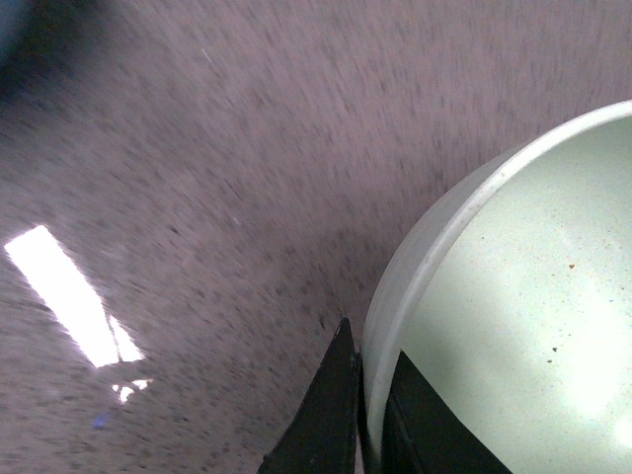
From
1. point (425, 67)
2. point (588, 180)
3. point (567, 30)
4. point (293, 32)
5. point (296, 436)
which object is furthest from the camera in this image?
point (567, 30)

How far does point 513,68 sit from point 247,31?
185 millimetres

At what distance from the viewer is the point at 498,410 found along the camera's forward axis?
0.135 meters

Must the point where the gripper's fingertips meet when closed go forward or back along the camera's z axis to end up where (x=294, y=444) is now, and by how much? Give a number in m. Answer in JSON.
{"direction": "back", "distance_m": 0.038}

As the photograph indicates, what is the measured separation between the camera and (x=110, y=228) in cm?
17.9

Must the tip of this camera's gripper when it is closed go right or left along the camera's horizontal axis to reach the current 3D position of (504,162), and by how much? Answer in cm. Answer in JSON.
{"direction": "right", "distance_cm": 2.6}

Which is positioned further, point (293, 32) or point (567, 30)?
point (567, 30)

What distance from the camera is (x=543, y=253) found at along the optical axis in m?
0.131

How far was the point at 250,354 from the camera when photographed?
0.189m

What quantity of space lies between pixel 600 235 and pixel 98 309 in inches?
7.84

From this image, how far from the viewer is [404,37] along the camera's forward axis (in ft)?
0.809

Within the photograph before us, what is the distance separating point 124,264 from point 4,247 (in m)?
0.048

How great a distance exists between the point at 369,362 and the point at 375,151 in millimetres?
167

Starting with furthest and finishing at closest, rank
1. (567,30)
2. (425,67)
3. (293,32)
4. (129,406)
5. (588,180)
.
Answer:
(567,30) → (425,67) → (293,32) → (129,406) → (588,180)

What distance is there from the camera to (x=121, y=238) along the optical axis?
0.590 feet

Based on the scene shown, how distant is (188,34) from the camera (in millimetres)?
204

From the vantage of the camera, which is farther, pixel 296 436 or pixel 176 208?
pixel 176 208

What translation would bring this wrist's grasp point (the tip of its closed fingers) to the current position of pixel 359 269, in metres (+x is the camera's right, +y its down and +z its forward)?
(0.016, -0.008, 0.112)

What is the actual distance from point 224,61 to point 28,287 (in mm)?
143

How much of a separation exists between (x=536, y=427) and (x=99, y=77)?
9.37 inches

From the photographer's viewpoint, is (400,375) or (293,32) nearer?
(400,375)

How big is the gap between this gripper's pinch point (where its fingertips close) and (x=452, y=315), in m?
0.046

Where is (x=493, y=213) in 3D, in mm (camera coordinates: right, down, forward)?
(55, -9, 123)

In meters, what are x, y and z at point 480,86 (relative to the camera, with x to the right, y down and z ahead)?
(0.109, -0.104, 0.260)

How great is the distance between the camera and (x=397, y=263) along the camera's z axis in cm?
9.7

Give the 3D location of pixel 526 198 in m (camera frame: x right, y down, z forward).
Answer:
(0.066, -0.013, 0.122)

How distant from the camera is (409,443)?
63 mm
